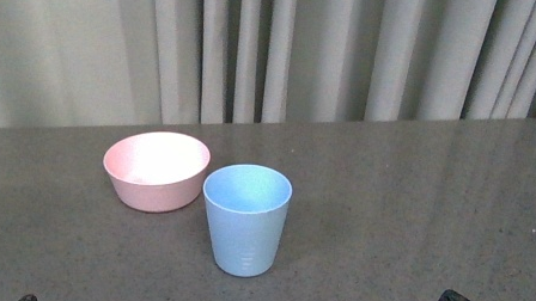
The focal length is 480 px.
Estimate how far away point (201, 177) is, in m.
0.527
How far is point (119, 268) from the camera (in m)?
0.452
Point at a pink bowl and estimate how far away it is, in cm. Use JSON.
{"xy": [156, 169], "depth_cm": 59.6}
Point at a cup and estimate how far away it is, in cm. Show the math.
Location: (247, 194)
Edges: (247, 165), (247, 276)
Apparent size = 276 − 165 = 111 px
Real size ≈ 10.3 cm
Distance from the camera = focal length × real size / apparent size = 480 × 10.3 / 111 = 44.5 cm
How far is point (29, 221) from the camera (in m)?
0.518
